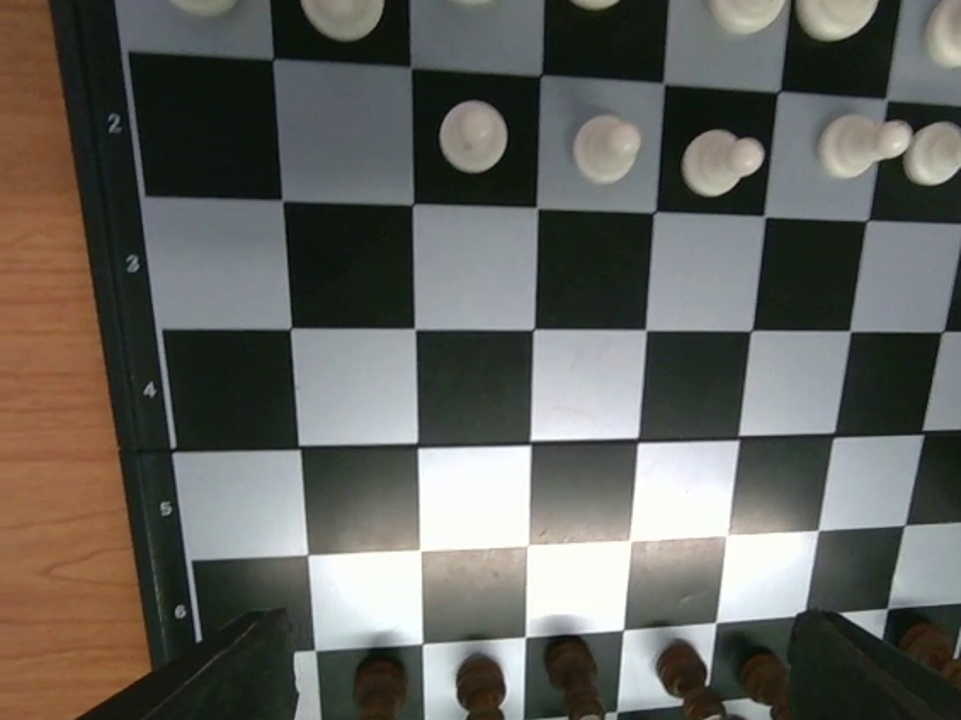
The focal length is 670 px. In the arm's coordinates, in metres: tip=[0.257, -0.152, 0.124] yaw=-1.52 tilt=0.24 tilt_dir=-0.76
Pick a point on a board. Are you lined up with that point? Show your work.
Board: at (444, 412)
Going straight down, the gripper lands at: (482, 444)
Error right in the picture: about -0.009 m
Error up in the picture: about 0.010 m
Picture right, in the arm's axes = (cos(yaw), sin(yaw)) = (cos(-1.52), sin(-1.52)) = (0.051, -0.999)
Picture up, in the arm's axes = (-sin(yaw), cos(yaw)) = (0.999, 0.051)
Move = error right * picture right + error up * picture up = -0.009 * (0.051, -0.999) + 0.010 * (0.999, 0.051) = (0.010, 0.010) m
Target = tip + move = (0.257, -0.152) + (0.010, 0.010) = (0.267, -0.142) m
Distance to move = sqrt(0.010^2 + 0.010^2) = 0.014 m
Lined up (within 0.02 m)? 0.014 < 0.02, so yes
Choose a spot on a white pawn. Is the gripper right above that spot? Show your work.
White pawn: at (720, 160)
Going straight down, the gripper lands at: (482, 444)
Error right in the picture: about 0.058 m
Error up in the picture: about 0.075 m
Picture right, in the arm's axes = (cos(yaw), sin(yaw)) = (cos(-1.52), sin(-1.52)) = (0.051, -0.999)
Picture up, in the arm's axes = (-sin(yaw), cos(yaw)) = (0.999, 0.051)
Move = error right * picture right + error up * picture up = 0.058 * (0.051, -0.999) + 0.075 * (0.999, 0.051) = (0.078, -0.054) m
Target = tip + move = (0.257, -0.152) + (0.078, -0.054) = (0.335, -0.206) m
Distance to move = sqrt(0.078^2 + (-0.054)^2) = 0.095 m
Lined up (within 0.02 m)? 0.095 >= 0.02, so no
